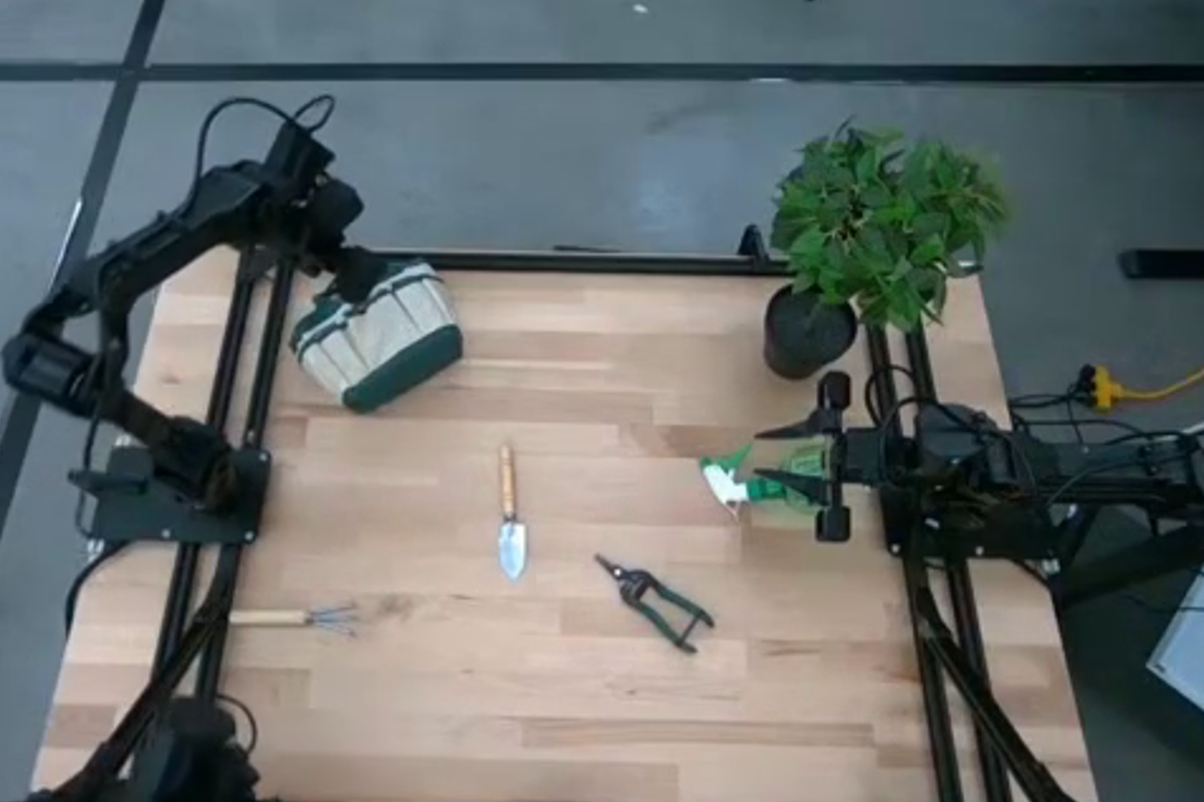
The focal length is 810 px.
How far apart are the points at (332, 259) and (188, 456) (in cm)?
28.3
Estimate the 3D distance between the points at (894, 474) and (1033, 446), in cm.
15.2
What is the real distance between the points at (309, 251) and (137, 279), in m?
0.252
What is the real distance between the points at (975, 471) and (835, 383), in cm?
16.5
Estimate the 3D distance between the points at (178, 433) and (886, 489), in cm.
74.9
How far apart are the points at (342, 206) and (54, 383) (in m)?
0.392
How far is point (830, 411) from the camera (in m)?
0.893
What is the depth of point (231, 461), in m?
0.954
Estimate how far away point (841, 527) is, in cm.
85.6
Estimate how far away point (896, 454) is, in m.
0.867
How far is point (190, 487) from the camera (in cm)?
96.3
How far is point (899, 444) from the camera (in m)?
0.873
